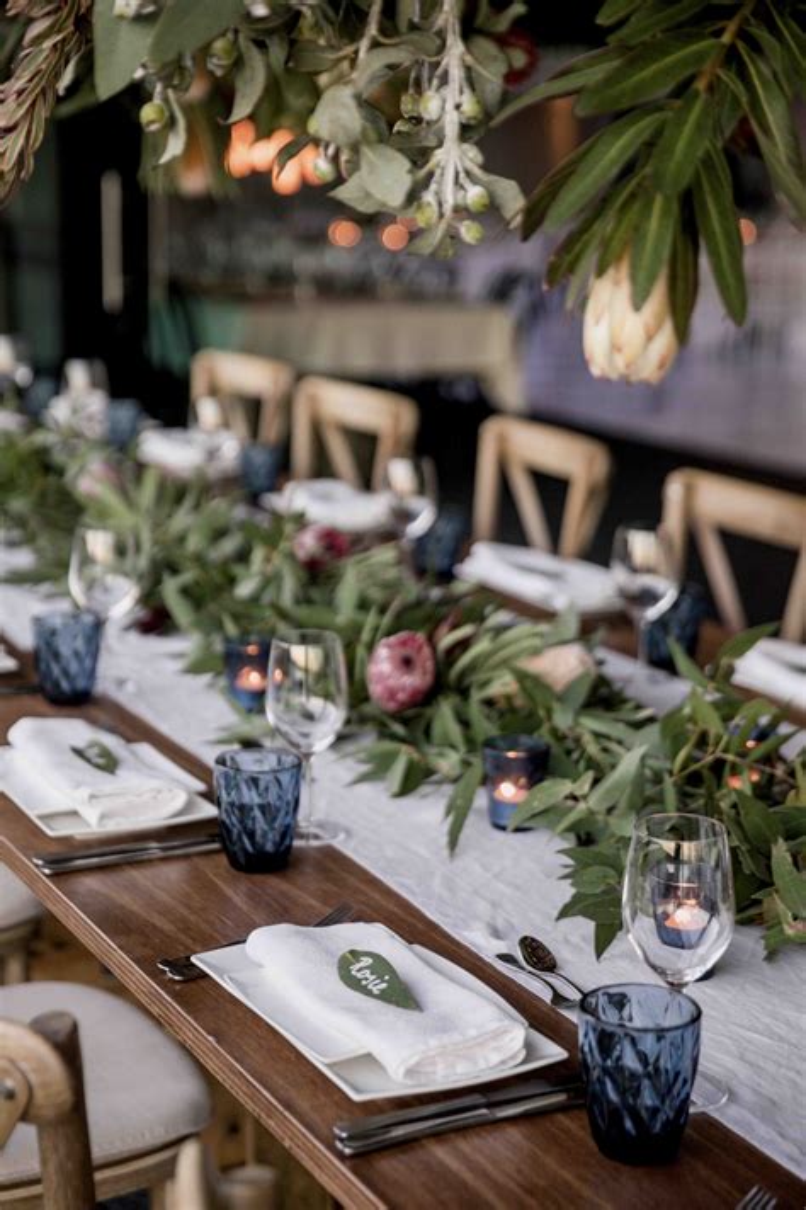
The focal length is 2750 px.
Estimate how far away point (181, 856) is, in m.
2.080
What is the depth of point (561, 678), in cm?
239.5
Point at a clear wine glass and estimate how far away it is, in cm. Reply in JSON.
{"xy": [681, 907], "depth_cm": 175.8}
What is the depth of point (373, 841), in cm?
215.8
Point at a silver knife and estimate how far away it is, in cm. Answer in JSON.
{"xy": [463, 1120], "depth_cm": 165.3}
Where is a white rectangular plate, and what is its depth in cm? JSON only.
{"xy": [340, 1050], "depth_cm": 171.6}
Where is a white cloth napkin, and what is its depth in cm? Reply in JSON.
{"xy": [380, 1023], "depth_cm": 172.3}
